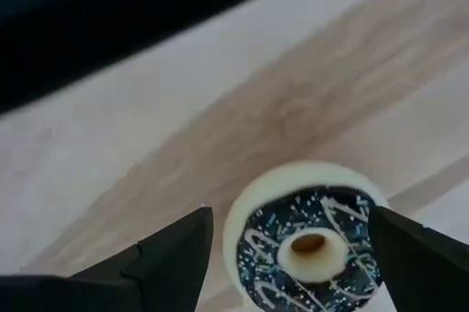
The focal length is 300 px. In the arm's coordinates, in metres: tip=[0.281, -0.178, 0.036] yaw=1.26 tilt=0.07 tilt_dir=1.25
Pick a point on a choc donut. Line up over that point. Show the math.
Choc donut: pixel (308, 243)
Spot straight below the gripper: (288, 202)
Error right in the image ≈ 0.010 m
Error up in the image ≈ -0.026 m
Image right, in the arm's axes = (cos(yaw), sin(yaw)) = (cos(1.26), sin(1.26)) = (0.306, 0.952)
Image up, in the arm's axes = (-sin(yaw), cos(yaw)) = (-0.952, 0.306)
Move = error right * image right + error up * image up = 0.010 * (0.306, 0.952) + (-0.026) * (-0.952, 0.306) = (0.028, 0.002) m
Goal = tip + move = (0.281, -0.178) + (0.028, 0.002) = (0.309, -0.176) m
Distance to move = sqrt(0.028^2 + 0.002^2) = 0.028 m
Lined up already (within 0.02 m)? 0.028 >= 0.02, so no
